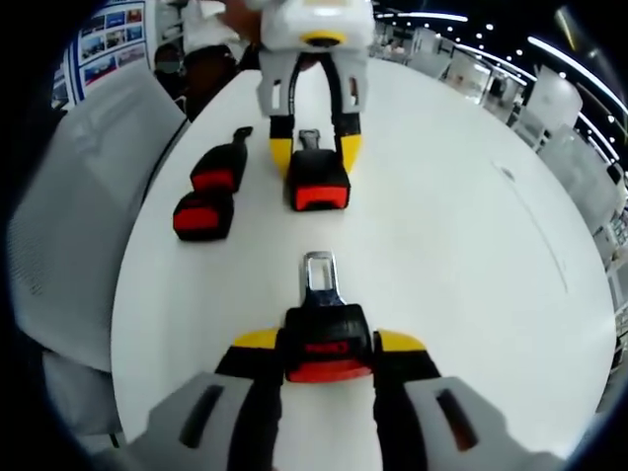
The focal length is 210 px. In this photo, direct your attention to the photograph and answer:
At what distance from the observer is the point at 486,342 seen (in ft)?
0.380

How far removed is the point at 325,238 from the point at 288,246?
0.031 m

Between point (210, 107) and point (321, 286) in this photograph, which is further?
point (210, 107)

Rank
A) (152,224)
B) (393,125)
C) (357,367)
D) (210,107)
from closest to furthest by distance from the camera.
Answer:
1. (357,367)
2. (152,224)
3. (393,125)
4. (210,107)

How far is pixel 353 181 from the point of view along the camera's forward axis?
21.6 centimetres

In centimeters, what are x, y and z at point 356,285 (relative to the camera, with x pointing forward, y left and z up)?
(15.0, -3.2, -3.7)

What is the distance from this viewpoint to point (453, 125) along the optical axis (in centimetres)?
36.9

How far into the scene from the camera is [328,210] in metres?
0.190

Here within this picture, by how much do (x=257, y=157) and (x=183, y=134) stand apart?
8.28 inches

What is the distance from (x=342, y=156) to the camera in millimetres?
189

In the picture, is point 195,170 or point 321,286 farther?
point 195,170

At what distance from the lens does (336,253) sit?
0.542ft

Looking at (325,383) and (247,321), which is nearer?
(325,383)

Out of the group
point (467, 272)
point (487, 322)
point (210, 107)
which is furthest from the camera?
point (210, 107)

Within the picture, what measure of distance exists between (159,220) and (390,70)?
1.195 m

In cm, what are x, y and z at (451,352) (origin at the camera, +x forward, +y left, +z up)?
(11.6, -10.6, -9.0)

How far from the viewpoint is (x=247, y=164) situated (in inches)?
9.08

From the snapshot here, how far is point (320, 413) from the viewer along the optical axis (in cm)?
9.7

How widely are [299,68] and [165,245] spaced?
0.680 ft

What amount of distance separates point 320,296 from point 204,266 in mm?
98

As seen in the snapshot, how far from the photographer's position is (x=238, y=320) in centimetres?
13.2

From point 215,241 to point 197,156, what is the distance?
0.532 ft

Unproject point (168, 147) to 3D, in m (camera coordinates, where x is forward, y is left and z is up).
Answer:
(0.256, 0.237, 0.144)
